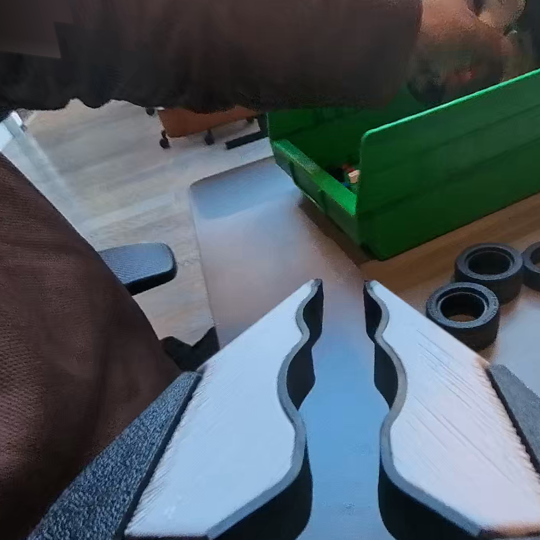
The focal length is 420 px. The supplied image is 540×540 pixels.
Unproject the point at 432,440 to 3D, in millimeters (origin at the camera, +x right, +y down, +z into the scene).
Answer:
(30, 31, 70)

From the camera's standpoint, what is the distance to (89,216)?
255.7cm

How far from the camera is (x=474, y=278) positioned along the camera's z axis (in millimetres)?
249

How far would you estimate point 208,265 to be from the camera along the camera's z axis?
0.402 metres

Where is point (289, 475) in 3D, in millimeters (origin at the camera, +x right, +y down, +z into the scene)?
(3, 35, 68)

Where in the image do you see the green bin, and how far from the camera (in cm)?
[472, 163], 29.7 cm

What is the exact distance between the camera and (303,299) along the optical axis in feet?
0.404

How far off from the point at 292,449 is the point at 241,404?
0.054ft

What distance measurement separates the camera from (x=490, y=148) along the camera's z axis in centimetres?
29.5

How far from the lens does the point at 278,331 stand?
0.356ft

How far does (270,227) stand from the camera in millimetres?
427

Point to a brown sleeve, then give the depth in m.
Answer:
[226,5], 0.350 m

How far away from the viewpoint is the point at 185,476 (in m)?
0.071
